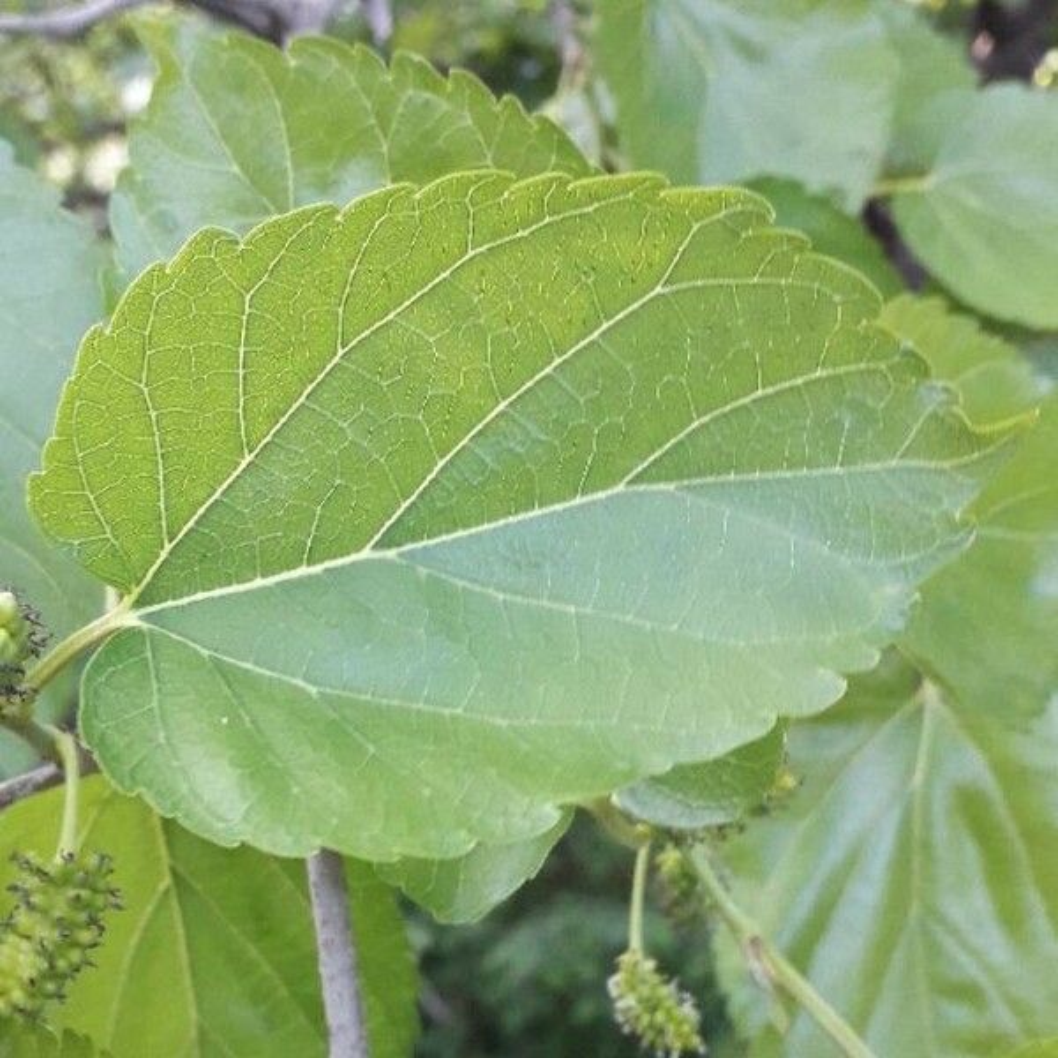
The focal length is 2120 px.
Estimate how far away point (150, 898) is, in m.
0.266
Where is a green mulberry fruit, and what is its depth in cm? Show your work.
Pixel: (655, 1007)
Edges: (618, 960), (692, 1053)
Apparent span = sqrt((692 - 618)^2 + (1053 - 960)^2) = 119 px
Physical span ≈ 1.5 cm
Depth = focal length * physical span / apparent span = 2120 * 1.5 / 119 = 26.7 cm
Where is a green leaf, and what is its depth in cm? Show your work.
Pixel: (484, 505)
Edges: (110, 582), (956, 413)
Apparent span = sqrt((956 - 110)^2 + (582 - 413)^2) = 863 px
Physical span ≈ 8.7 cm
Depth = focal length * physical span / apparent span = 2120 * 8.7 / 863 = 21.4 cm
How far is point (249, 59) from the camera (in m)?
0.266
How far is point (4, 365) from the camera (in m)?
0.259
